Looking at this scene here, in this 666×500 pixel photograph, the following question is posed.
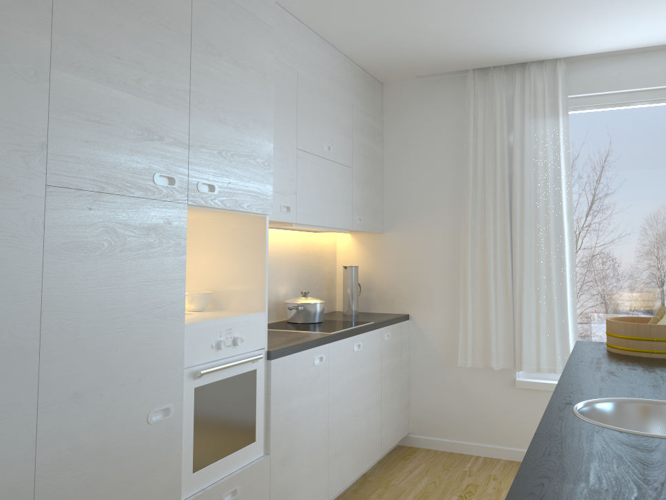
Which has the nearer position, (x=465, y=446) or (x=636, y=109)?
(x=636, y=109)

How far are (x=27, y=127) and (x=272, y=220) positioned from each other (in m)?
1.65

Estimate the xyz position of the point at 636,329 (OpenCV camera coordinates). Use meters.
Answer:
(1.29, 0.33, 2.60)

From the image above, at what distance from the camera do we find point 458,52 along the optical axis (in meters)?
3.91

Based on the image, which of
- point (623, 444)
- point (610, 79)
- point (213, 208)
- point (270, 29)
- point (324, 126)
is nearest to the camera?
point (623, 444)

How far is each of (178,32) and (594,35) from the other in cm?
264

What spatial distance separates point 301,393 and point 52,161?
1.73 metres

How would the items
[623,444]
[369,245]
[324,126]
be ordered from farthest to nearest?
1. [369,245]
2. [324,126]
3. [623,444]

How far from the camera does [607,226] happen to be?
4.05 metres

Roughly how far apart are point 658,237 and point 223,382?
3.01m

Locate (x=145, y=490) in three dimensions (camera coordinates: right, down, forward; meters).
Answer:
(-0.60, 0.77, 1.99)

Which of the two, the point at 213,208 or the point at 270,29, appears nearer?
the point at 213,208

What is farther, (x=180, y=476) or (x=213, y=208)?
(x=213, y=208)

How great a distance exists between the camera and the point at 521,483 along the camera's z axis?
1128 mm

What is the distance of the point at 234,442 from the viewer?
2483 mm

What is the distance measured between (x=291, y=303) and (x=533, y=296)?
1.61 m

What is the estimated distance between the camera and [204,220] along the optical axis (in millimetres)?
2842

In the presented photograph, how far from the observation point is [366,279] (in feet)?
15.3

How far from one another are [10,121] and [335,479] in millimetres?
2512

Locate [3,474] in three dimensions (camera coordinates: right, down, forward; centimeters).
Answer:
(-81, 55, 153)

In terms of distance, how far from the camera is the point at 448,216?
441 centimetres

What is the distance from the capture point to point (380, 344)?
397cm

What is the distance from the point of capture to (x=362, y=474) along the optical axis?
391cm
